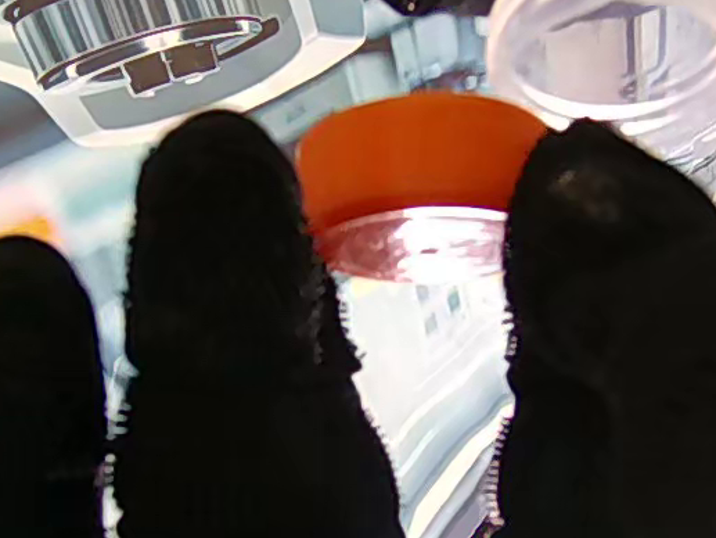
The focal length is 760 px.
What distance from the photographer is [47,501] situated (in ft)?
0.316

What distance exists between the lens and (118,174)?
703 millimetres

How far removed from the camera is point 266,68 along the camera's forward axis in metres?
0.880

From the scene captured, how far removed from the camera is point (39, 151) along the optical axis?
0.638 meters

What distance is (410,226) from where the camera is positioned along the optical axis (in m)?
0.116

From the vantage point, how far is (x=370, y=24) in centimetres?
105.7

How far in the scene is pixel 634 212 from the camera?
0.084m

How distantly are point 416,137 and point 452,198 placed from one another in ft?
0.035

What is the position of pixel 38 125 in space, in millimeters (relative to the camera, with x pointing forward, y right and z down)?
(639, -263, -116)

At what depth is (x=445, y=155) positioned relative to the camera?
114mm

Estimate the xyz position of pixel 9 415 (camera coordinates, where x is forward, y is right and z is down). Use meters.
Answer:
(0.090, -0.042, 0.018)

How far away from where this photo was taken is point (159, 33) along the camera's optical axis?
748 mm

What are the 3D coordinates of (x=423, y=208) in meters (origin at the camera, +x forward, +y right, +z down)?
(0.113, 0.010, -0.008)
